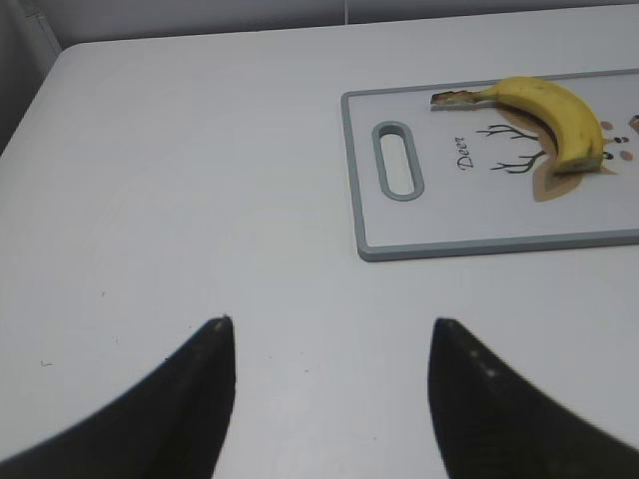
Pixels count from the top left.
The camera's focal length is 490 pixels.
To tap the banana at 573,124 on the edge farthest from the gripper, which edge should the gripper aim for, left or right as seen by the camera?
Right.
Would a gripper starting at the right edge of the image have less or more risk of hitting the banana at 573,124 than one at the left edge?
More.
If the board at 484,195 is the target, which direction of camera turn would worsen the aim, left or right?
Left.
